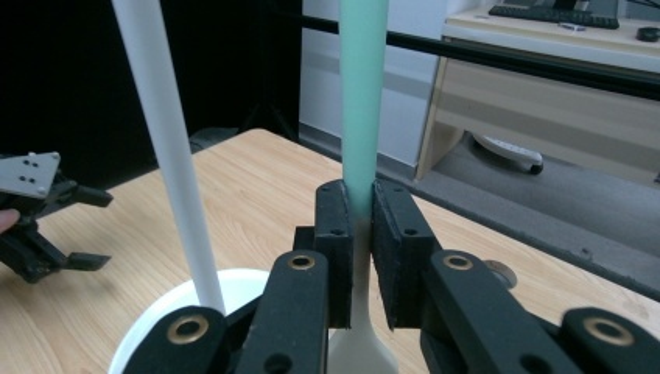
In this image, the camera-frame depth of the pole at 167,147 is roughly 18.5 centimetres.
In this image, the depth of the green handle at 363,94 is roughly 8.1 centimetres.
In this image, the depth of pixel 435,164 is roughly 179.4 centimetres.
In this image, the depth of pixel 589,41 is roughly 104.1 centimetres.
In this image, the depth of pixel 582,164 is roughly 121.5 centimetres.
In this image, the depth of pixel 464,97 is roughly 138.1 centimetres.
